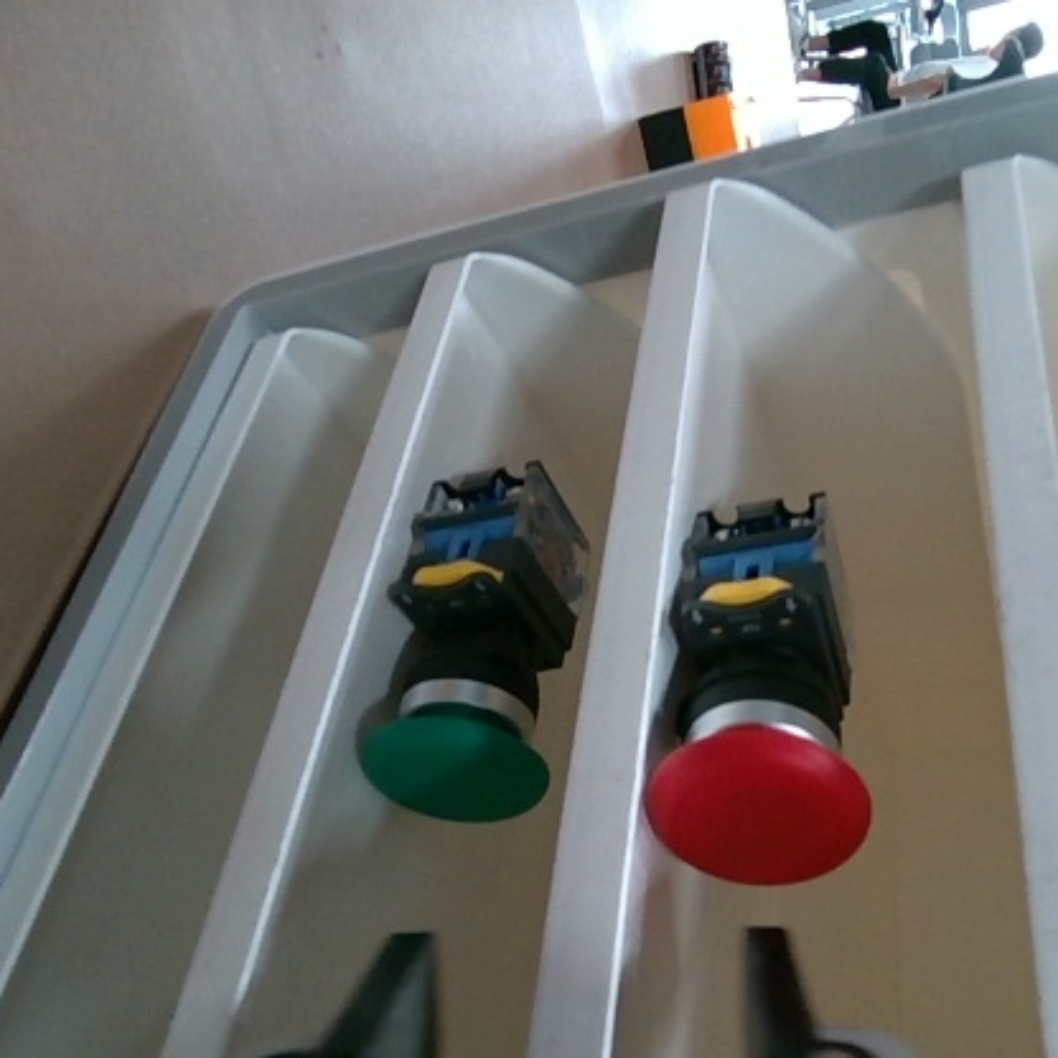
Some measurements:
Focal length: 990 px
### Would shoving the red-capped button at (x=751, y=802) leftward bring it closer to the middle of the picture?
yes

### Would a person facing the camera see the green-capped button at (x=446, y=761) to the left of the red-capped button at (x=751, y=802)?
no

